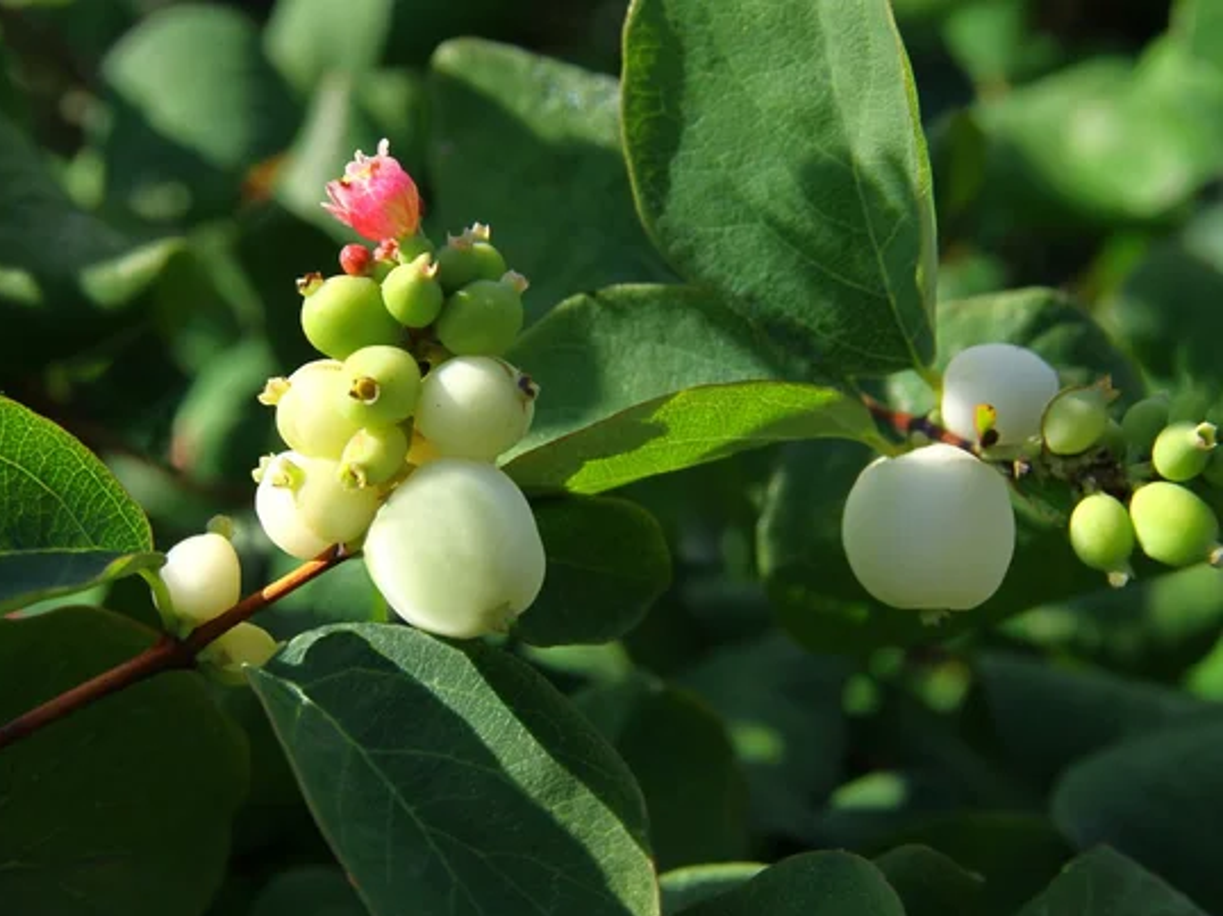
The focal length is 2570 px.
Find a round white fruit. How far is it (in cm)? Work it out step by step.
Pixel: (458, 548)
Endpoints: (410, 478), (505, 626)
Span in the image = √((505 − 410)² + (626 − 478)²) = 176 px
Physical span ≈ 1.1 cm
Distance from the camera = focal length × physical span ÷ span in the image = 2570 × 1.1 ÷ 176 = 16.1 cm
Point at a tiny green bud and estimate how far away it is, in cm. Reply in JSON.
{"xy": [348, 317], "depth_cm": 16.8}
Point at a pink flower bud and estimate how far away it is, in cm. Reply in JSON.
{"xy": [376, 198], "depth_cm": 17.0}
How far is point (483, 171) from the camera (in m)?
0.23
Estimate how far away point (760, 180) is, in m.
0.19
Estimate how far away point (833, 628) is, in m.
0.22
